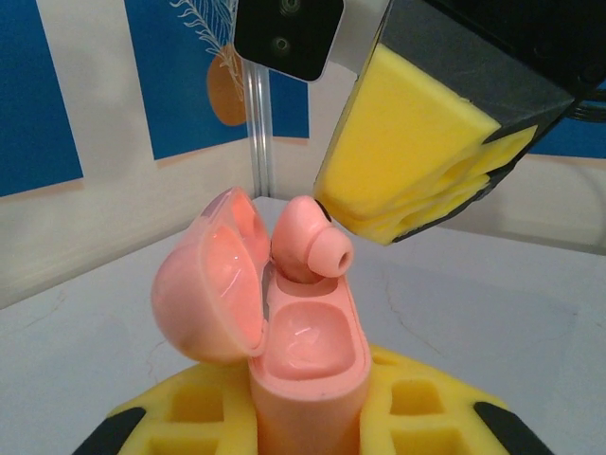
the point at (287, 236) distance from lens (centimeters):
8.7
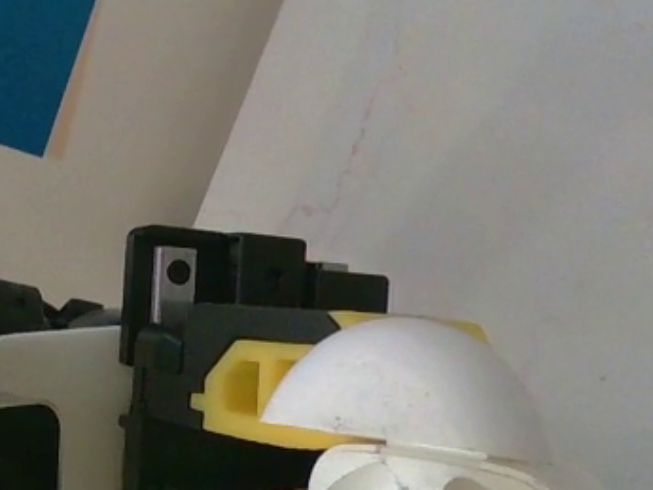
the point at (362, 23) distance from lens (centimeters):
53.0
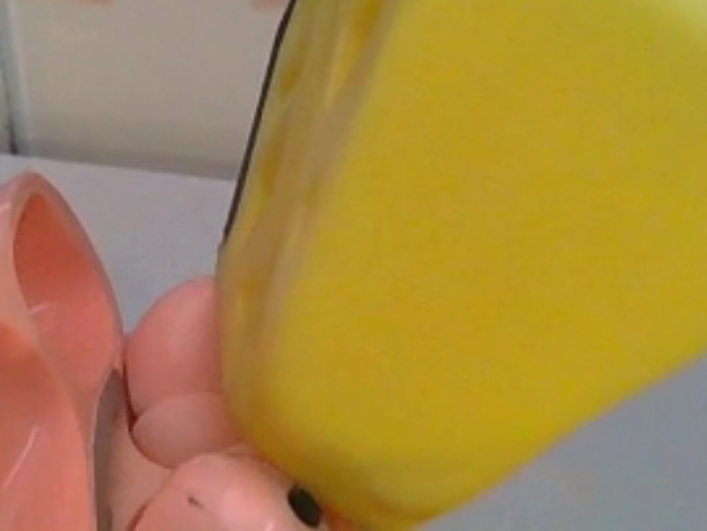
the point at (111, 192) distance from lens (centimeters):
71.7
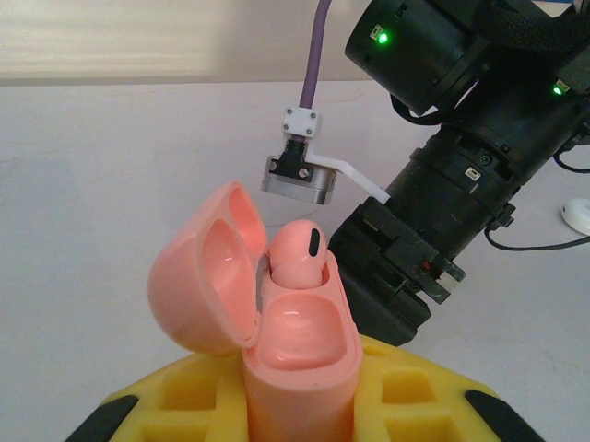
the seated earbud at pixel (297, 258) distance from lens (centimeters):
8.7
